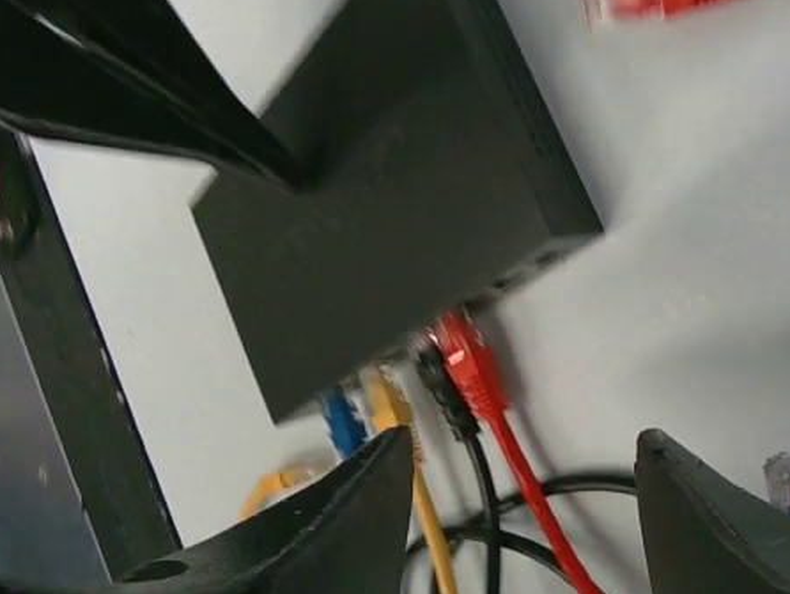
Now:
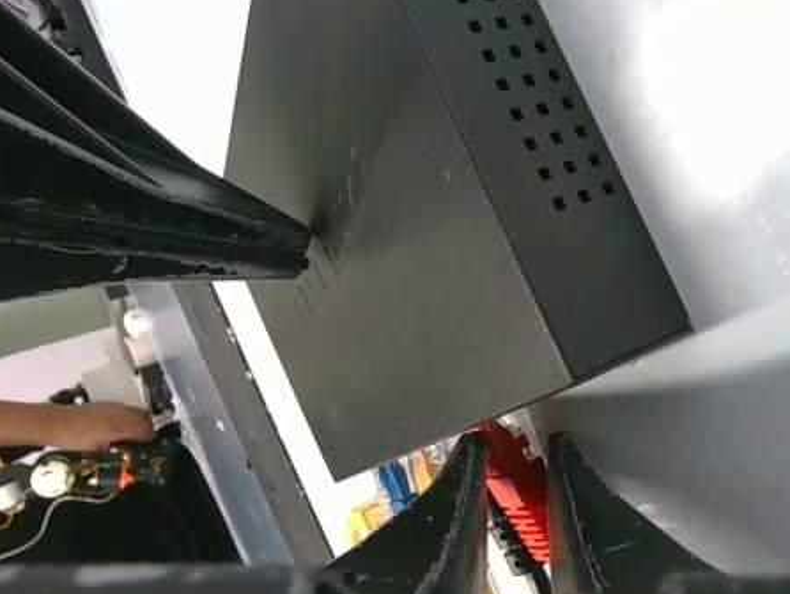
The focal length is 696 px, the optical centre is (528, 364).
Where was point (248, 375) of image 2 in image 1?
[119, 396]
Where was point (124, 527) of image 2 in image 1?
out of view
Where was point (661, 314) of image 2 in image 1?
[588, 218]
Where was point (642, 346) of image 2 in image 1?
[579, 230]
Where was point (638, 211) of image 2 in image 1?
[574, 166]
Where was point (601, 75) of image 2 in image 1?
[557, 91]
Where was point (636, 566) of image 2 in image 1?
on the gripper
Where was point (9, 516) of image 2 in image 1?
out of view
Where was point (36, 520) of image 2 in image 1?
out of view
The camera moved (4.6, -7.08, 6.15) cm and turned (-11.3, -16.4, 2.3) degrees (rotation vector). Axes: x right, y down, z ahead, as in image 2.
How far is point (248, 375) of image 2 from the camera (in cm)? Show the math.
Same point in image 1: (119, 396)
Lens distortion: small
Without the rotation = (119, 396) rotated by (11.3, 16.4, -2.3) degrees = (351, 272)
Disparity in x = 351 - 248 = 103 px
Pixels from centre = 351 - 528 = -177 px
Depth = (focal length · move right - pixels from centre · move ahead) / disparity = (696 · 4.6 - (-177) · 6.15) / 103 = (3201.6 - (-1088.55)) / 103 = 4290.15 / 103 = 41.7 cm
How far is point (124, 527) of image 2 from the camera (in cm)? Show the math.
Same point in image 1: out of view, so can't triangulate
Depth by eye ≈ 91.1 cm
